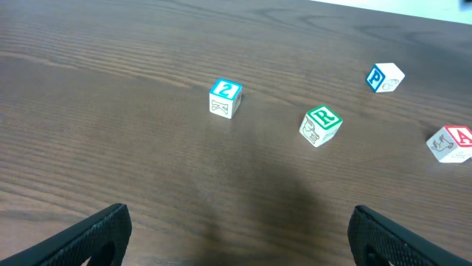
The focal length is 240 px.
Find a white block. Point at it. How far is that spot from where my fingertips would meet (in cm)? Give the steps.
Where the fingertips would meet: at (235, 218), depth ≈ 9.5 cm
White block: at (386, 76), depth ≈ 31.5 cm
Forward = object depth - fingertip depth = 31.5 - 9.5 = 22.0 cm
Right of the fingertips ≈ 19.7 cm
Down from the fingertips ≈ -10.9 cm
Straight-line distance = √(forward² + right² + down²) = √(22.0² + 19.7² + (-10.9)²) = 31.5 cm
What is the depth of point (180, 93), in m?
0.30
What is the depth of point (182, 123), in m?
0.27
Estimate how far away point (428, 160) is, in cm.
26.8
